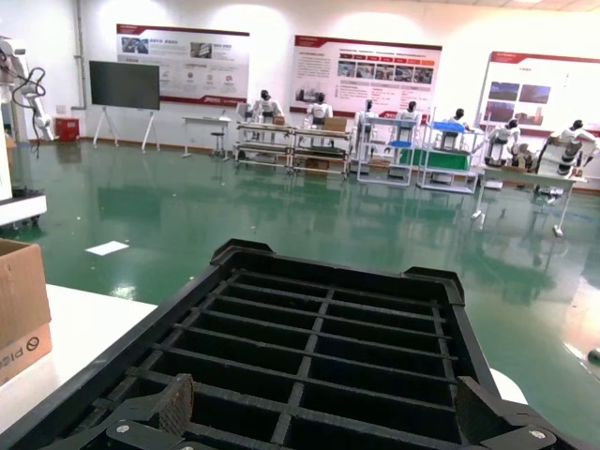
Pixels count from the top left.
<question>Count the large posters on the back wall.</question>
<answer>There are three large posters on the back wall.</answer>
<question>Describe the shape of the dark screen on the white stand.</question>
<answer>A flat rectangle</answer>
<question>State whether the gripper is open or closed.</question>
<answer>It is open</answer>
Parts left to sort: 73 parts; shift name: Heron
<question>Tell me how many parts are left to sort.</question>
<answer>There are 73 parts left to sort.</answer>
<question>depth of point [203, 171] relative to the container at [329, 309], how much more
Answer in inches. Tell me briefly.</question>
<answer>Around 202.6 inches deeper.</answer>
